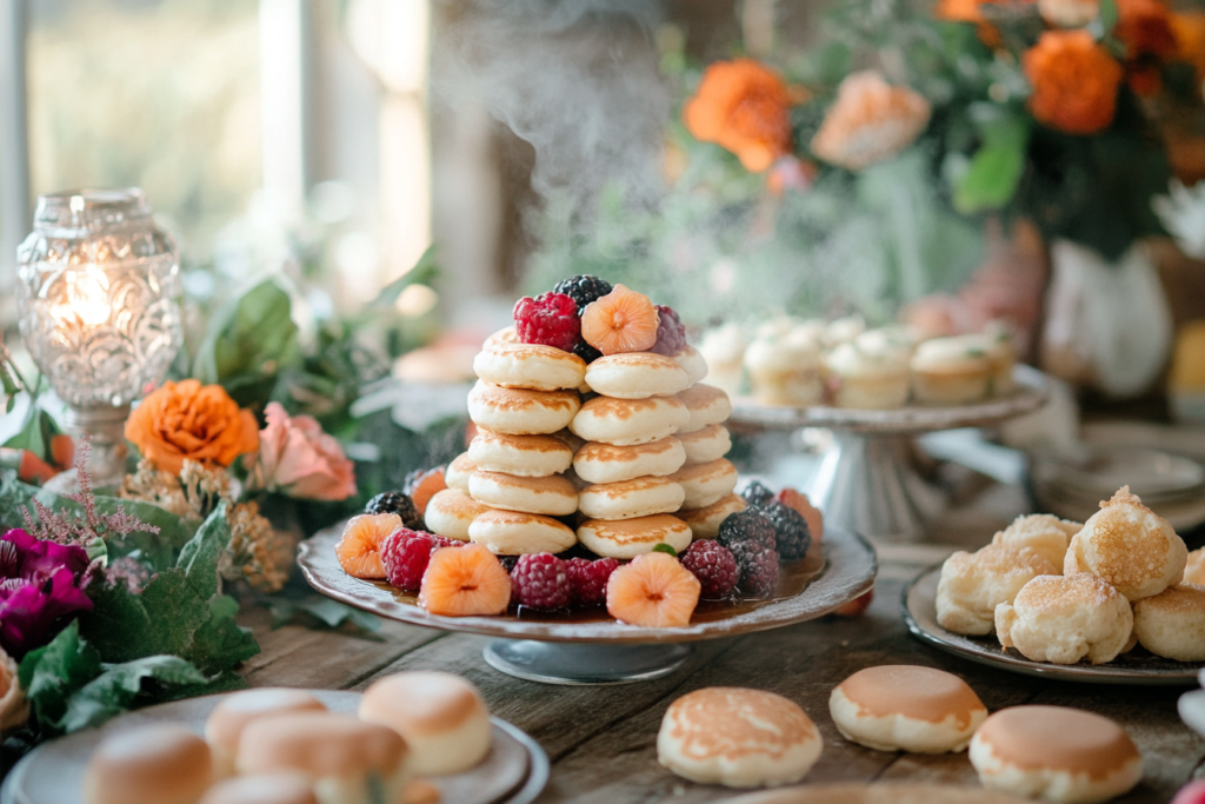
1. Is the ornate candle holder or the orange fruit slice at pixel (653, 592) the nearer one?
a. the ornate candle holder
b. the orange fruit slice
b
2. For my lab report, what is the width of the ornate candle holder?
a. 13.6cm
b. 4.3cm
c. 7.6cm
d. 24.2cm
c
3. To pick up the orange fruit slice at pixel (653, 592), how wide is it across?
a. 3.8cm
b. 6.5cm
a
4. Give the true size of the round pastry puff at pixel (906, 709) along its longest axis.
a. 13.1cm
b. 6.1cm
b
